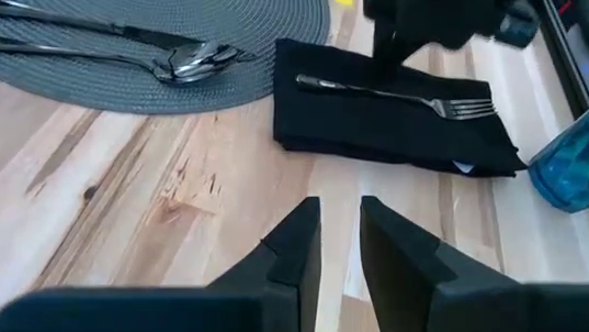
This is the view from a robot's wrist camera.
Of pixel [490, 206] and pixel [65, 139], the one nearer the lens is pixel [65, 139].
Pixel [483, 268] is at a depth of 0.064 meters.
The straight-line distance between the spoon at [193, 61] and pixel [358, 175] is 0.156 meters.
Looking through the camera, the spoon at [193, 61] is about 0.276 meters away.
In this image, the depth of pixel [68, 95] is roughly 0.250 meters.
